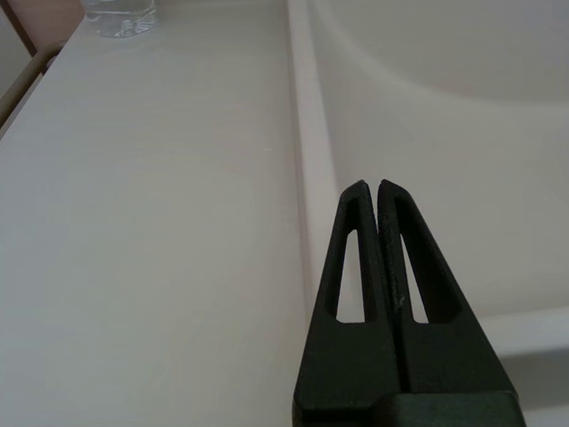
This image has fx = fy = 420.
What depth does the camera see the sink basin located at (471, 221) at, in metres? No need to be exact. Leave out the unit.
0.32
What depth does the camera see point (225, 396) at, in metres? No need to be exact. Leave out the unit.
0.20
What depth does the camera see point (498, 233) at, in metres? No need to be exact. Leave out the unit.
0.31
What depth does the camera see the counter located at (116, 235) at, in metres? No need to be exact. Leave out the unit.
0.28
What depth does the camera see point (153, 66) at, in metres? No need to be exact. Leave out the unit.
0.41
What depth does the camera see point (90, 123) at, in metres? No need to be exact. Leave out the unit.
0.36
